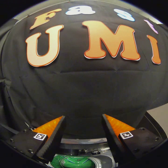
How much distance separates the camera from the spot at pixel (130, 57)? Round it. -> 14in.
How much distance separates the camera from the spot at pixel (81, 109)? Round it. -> 19in.
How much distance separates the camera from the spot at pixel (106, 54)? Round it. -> 14in.
